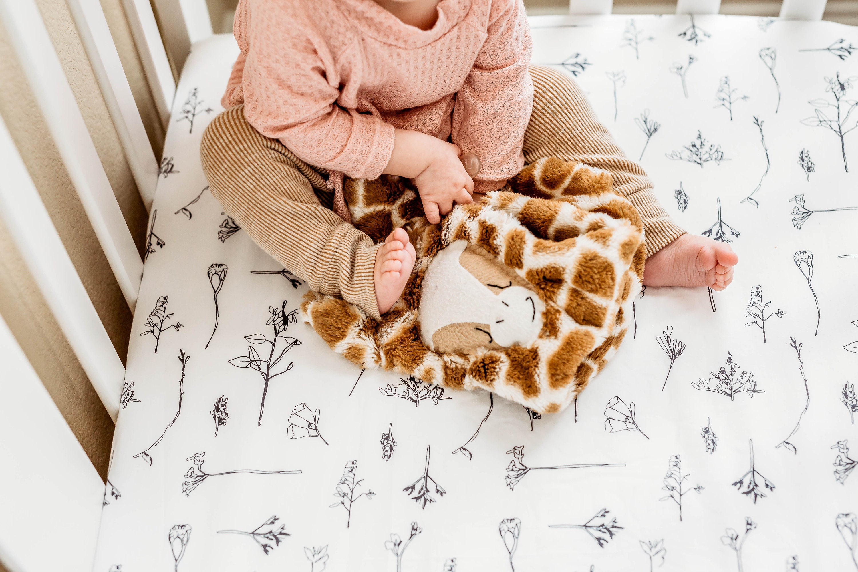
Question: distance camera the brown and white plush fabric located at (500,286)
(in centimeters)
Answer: 94 centimetres

